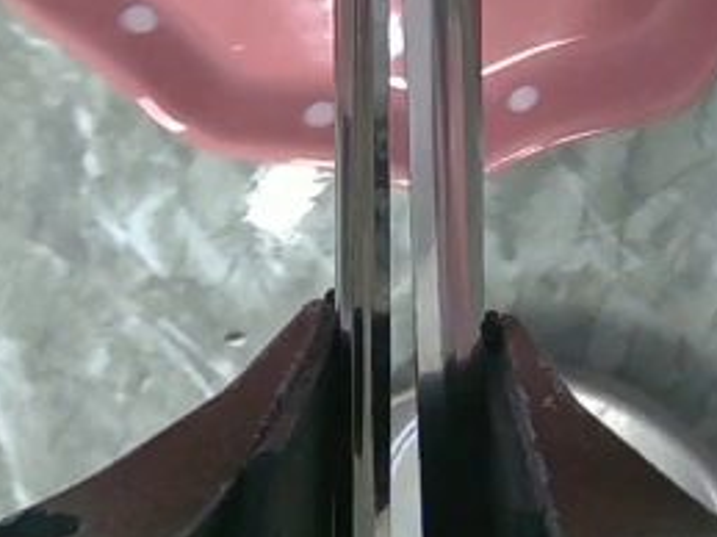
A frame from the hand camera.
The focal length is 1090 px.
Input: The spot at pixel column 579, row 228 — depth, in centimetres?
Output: approximately 24.0 cm
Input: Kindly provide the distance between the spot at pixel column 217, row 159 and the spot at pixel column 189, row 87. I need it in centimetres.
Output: approximately 3.1 cm
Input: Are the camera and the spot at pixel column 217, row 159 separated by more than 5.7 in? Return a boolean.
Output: true
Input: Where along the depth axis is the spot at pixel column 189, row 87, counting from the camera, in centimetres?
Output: approximately 23.2 cm
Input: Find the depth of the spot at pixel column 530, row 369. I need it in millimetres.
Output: approximately 118 mm
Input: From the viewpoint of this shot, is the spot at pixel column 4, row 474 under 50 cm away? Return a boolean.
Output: true
